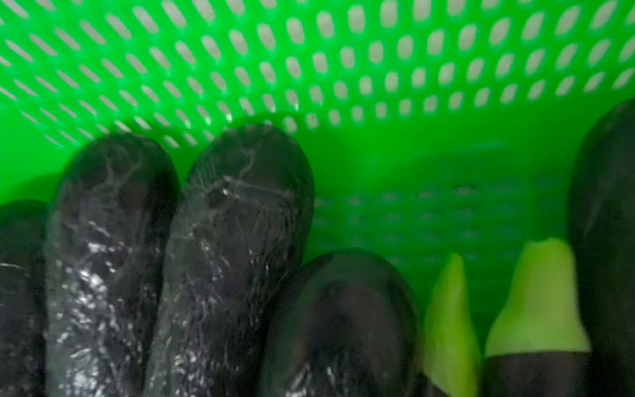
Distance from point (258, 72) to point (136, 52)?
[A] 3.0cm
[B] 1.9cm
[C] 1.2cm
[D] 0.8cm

[A]

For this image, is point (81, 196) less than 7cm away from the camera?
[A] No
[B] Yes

[A]

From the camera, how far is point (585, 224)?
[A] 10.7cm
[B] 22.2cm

[A]

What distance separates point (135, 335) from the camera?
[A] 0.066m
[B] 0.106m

[B]

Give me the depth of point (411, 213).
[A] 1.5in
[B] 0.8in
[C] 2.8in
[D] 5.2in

[D]

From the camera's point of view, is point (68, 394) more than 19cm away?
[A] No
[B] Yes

[A]

